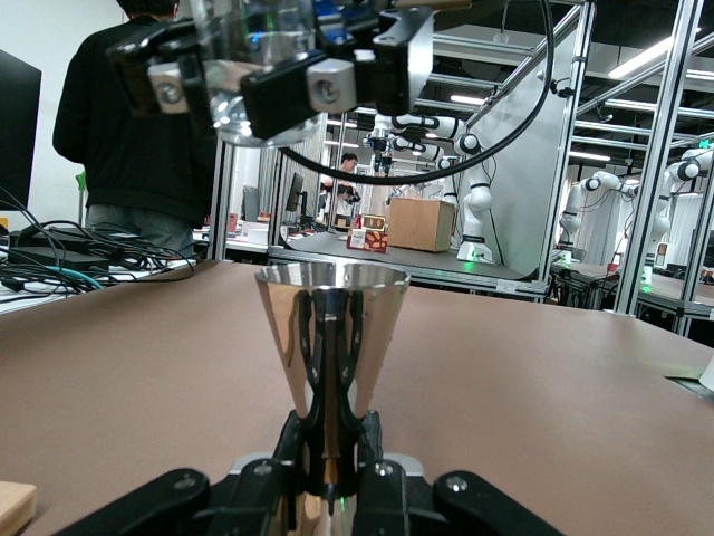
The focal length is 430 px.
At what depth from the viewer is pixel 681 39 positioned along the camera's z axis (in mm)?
1105

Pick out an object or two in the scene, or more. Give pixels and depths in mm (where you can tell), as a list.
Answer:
- silvery metal jigger [334, 335]: 110 mm
- glass cup [251, 50]

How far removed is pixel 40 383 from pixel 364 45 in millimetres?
394

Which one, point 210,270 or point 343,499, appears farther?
point 210,270

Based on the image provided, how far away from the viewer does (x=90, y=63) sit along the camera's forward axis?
4.453 ft

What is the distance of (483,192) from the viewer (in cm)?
241.9

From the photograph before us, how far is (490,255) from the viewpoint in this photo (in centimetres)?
246.9

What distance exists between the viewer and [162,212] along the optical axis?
1.387m

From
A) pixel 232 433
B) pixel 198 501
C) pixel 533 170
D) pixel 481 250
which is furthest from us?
pixel 481 250

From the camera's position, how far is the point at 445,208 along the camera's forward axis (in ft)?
9.312

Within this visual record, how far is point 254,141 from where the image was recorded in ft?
0.698

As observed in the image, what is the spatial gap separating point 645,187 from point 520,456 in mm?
1091

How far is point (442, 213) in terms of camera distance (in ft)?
9.156

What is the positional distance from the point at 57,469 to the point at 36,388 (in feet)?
0.458

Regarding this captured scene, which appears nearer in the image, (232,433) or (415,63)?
(415,63)

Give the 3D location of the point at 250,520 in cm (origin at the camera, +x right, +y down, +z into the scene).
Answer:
(-2.3, 5.2, 8.9)

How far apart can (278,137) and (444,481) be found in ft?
0.552

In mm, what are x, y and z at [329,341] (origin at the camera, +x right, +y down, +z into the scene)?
(-8, 17, 110)
